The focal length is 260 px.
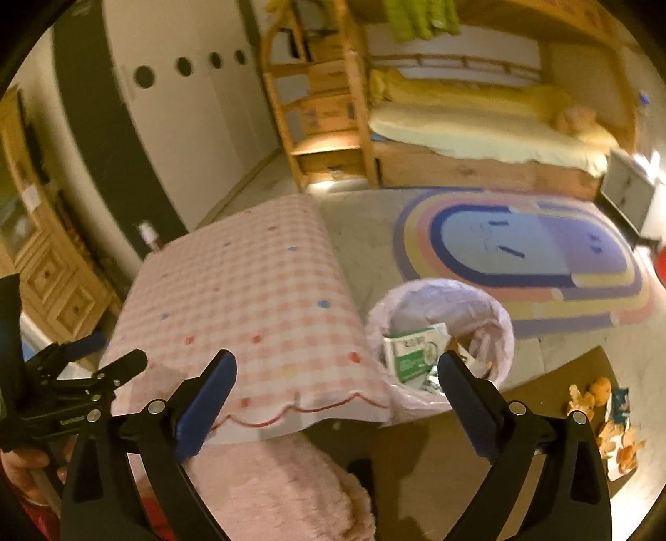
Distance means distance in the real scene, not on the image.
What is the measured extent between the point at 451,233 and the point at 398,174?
1.615 ft

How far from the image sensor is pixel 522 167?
1025mm

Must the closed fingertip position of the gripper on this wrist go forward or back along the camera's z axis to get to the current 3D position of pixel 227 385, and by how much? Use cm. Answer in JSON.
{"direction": "back", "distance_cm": 3.3}

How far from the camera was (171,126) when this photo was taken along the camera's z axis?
1074 millimetres

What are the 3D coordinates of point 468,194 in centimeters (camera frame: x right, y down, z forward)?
(71.0, -48.3, 120.1)

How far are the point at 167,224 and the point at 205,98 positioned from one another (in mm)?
963

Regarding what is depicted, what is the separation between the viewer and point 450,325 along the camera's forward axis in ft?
1.775

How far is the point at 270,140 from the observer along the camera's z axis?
2.188 metres

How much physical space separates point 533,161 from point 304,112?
144.3 cm

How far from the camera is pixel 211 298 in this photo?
0.376m

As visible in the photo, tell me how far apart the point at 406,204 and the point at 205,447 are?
4.160 ft

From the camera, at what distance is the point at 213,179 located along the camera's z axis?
154.2 centimetres

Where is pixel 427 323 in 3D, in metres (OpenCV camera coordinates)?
(0.211, 0.094, 0.570)

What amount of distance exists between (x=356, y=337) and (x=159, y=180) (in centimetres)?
143.1

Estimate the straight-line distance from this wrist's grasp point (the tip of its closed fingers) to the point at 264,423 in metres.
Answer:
0.163

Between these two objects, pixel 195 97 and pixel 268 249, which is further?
pixel 195 97

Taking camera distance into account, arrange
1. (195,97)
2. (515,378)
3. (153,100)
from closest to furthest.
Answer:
(515,378) → (153,100) → (195,97)

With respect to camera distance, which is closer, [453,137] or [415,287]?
[415,287]

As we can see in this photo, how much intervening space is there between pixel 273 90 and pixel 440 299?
4.283 feet

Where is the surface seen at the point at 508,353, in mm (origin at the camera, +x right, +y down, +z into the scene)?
(293, 120, 356)

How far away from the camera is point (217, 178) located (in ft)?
5.163

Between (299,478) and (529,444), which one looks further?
(299,478)

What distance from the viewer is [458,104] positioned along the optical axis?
1536 mm

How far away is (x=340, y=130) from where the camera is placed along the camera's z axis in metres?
1.487

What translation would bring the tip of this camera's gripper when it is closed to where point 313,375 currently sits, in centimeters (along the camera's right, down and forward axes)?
(-2.6, 6.1, 12.9)

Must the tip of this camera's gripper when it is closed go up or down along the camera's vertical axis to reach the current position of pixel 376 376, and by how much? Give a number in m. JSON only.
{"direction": "down", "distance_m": 0.072}

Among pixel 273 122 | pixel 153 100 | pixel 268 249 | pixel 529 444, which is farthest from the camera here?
pixel 273 122
